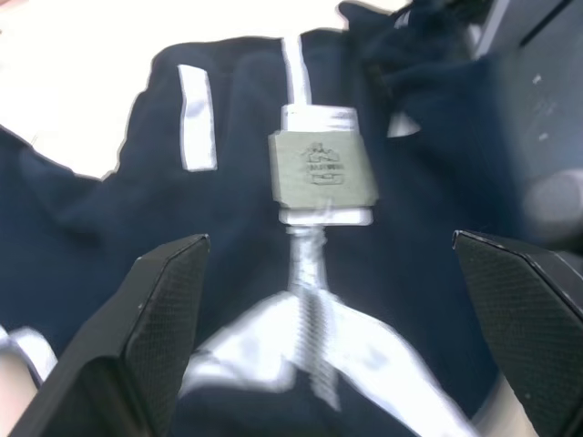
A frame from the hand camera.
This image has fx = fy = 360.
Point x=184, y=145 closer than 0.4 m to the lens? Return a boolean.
true

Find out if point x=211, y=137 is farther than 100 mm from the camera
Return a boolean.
true

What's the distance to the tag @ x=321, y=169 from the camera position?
Estimated at 23.2 cm.

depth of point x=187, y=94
Somewhere near 28.5 cm.

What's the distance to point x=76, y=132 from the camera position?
It's about 30.5 cm away.

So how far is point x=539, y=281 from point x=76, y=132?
approx 34.3 cm

